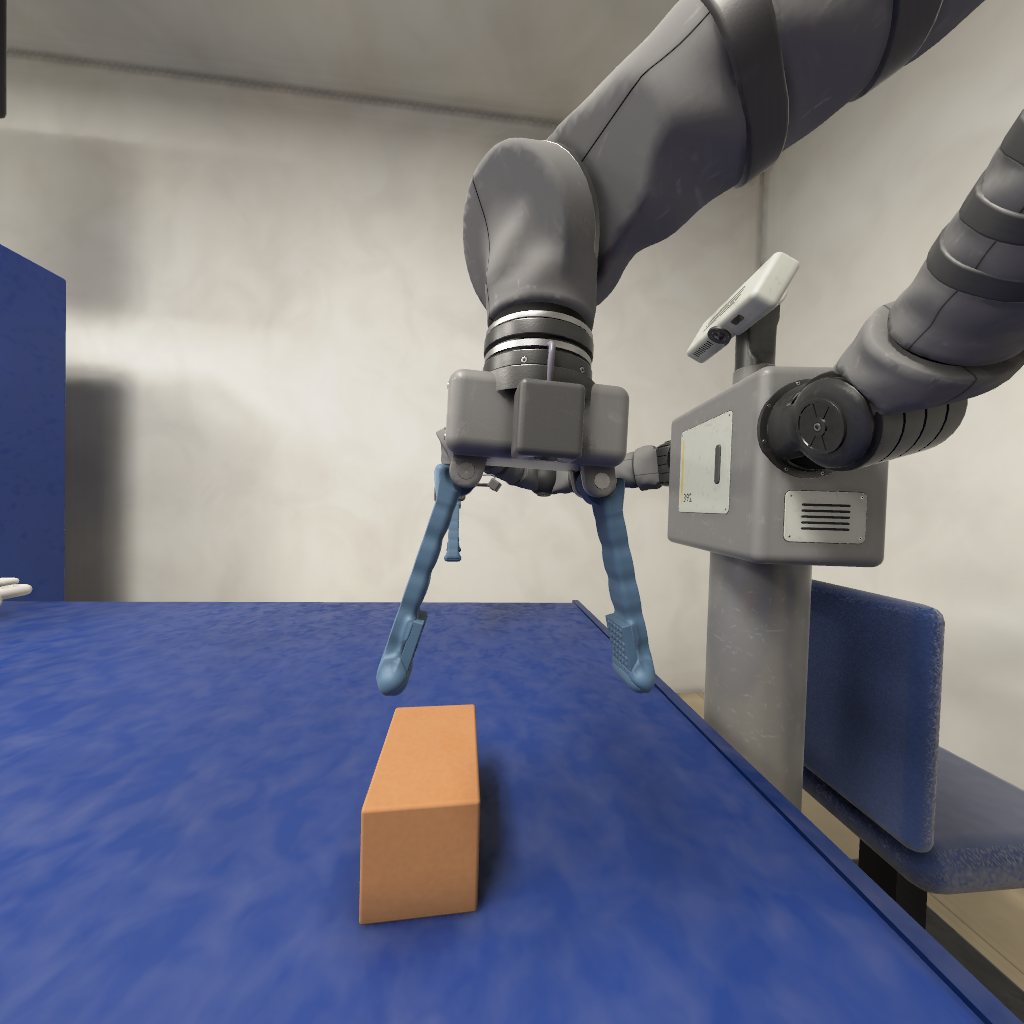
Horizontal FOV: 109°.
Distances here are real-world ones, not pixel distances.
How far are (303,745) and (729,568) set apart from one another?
27.18 inches

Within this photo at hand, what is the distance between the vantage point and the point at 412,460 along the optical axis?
2.00 metres

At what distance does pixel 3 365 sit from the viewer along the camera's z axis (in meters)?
1.26

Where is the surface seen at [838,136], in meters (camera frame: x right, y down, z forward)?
(1.541, -1.772, 1.708)

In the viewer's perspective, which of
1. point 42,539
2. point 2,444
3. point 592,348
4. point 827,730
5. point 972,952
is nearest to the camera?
point 592,348

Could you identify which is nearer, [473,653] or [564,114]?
[473,653]

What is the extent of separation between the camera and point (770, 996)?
0.24 m

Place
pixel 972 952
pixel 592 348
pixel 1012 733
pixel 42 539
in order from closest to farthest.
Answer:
pixel 592 348 < pixel 972 952 < pixel 1012 733 < pixel 42 539

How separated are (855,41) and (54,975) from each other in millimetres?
659

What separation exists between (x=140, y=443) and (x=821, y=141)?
12.320 ft

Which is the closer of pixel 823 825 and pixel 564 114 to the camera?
pixel 823 825

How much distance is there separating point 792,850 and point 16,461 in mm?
2314

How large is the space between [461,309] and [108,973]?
2.27 m

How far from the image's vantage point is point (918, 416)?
13.73 inches

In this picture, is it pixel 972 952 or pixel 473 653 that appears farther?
pixel 972 952

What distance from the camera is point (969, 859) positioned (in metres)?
0.63

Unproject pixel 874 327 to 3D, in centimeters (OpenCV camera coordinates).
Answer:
(33.2, -16.9, 33.2)

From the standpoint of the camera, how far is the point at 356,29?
165.2cm

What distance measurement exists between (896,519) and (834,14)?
1.92 meters

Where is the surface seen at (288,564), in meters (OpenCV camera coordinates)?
(-1.203, 0.283, 1.949)

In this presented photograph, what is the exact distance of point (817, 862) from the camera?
33.4cm

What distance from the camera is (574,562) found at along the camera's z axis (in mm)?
2100

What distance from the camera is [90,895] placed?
0.29 metres
